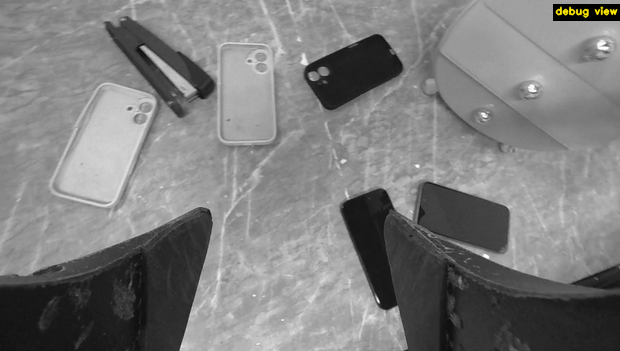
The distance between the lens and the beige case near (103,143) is 384 mm.
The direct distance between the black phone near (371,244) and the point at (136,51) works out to 385 mm.
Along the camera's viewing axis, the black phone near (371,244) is 411 mm out.
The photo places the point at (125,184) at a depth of 375 mm.
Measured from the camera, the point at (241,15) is 469 mm away.
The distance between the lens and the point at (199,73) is 406 mm.
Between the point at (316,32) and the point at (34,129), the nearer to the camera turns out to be the point at (34,129).
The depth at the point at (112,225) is 366 mm.
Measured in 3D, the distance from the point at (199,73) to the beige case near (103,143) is 146 mm.
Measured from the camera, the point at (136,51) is 389 mm away.
